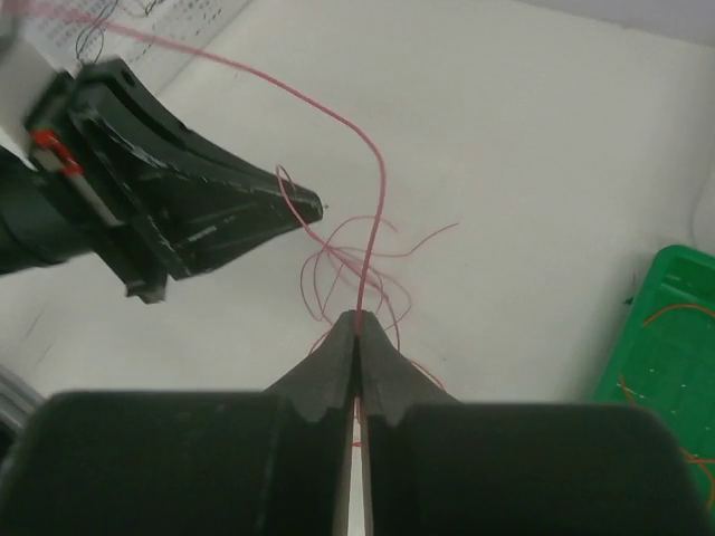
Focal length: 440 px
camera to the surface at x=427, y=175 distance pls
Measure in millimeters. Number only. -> 500
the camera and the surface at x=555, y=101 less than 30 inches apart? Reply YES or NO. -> YES
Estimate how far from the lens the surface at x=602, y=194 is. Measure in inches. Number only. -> 17.9
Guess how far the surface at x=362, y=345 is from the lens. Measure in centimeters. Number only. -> 10.8
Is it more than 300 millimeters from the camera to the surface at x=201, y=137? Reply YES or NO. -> NO
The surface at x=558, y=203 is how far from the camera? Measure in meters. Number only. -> 0.462
